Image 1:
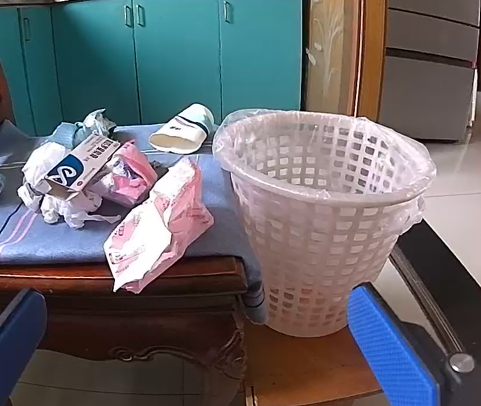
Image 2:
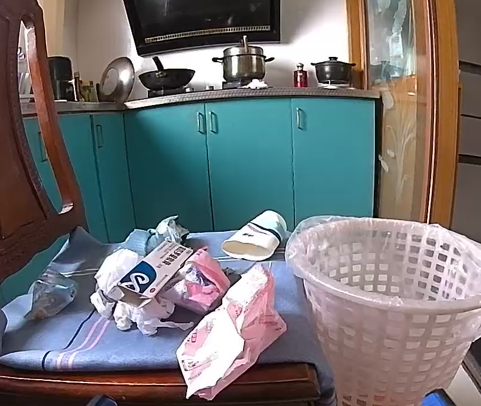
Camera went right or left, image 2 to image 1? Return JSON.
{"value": "right"}
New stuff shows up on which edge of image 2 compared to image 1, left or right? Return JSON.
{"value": "left"}
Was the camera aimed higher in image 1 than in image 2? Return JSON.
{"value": "no"}
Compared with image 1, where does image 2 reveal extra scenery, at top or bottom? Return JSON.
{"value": "top"}
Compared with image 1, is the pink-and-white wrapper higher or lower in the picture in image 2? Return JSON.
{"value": "lower"}
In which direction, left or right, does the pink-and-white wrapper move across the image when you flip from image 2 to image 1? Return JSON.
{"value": "left"}
